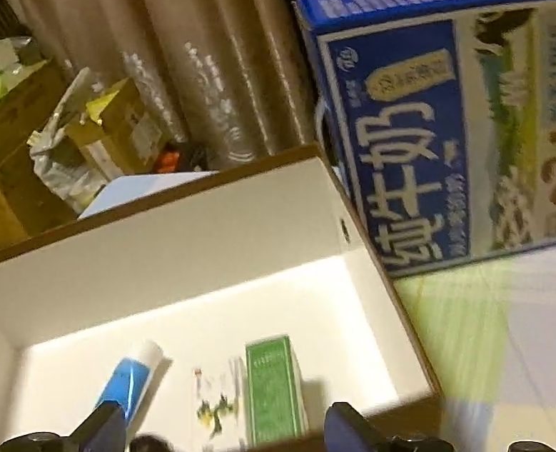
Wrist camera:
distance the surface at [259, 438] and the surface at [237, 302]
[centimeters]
About 18.5 cm apart.

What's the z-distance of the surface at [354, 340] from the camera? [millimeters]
Its depth is about 401 mm.

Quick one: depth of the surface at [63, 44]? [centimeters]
Close to 170.4 cm.

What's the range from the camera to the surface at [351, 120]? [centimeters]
I'd say 35.2 cm.

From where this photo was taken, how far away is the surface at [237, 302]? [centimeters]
The surface at [237, 302] sits about 46.5 cm away.

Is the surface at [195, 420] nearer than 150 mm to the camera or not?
No.

